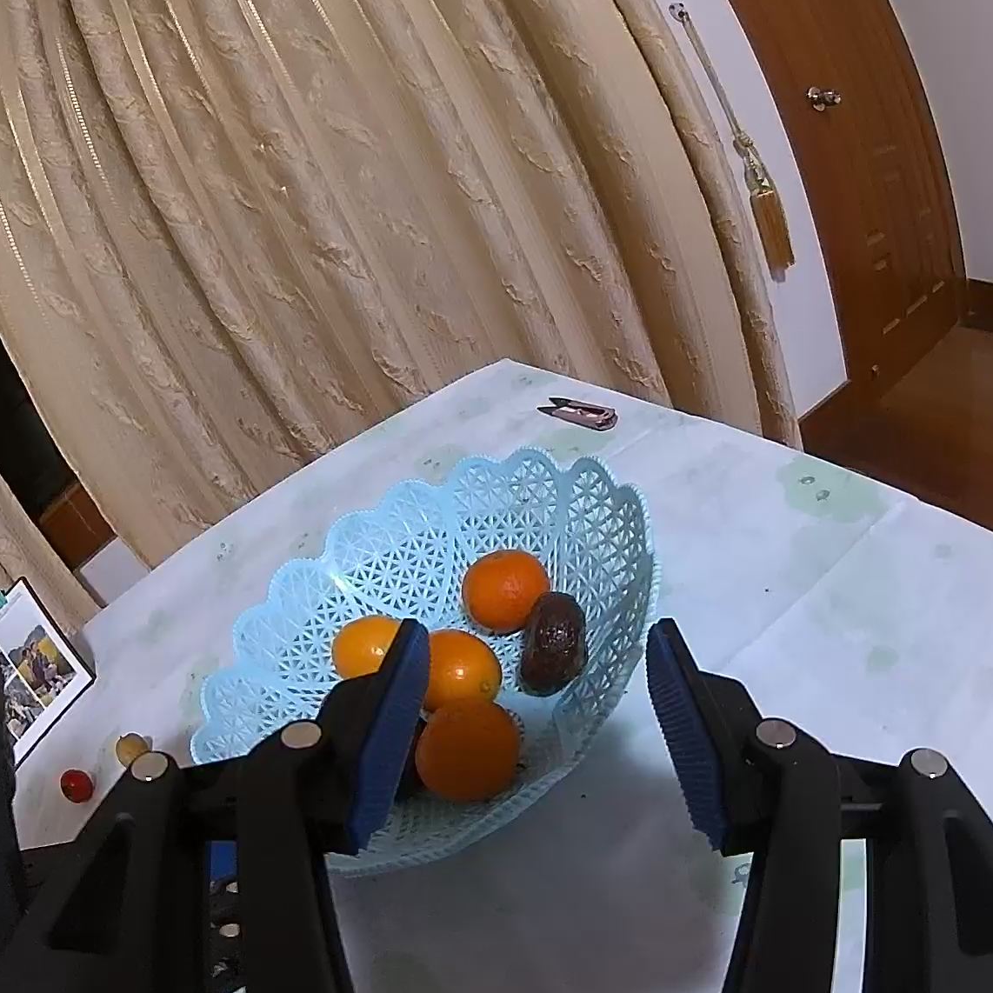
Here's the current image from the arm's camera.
To bring the light blue basket seen at (396, 558) to the dark brown fruit seen at (556, 629), is the motion to the right or to the left in the image? right
Given a maximum jaw aperture of 3.8 cm, is the dark brown fruit seen at (556, 629) too wide to be grasped between the jaws? Yes or no? no
